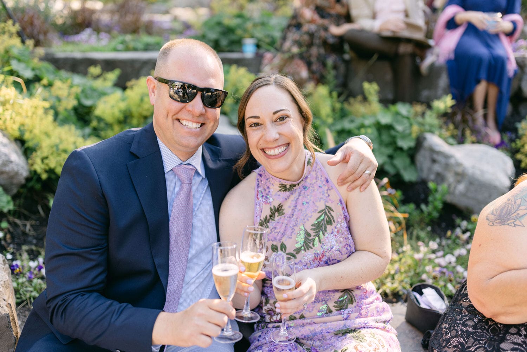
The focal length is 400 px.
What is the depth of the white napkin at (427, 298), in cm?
303.1
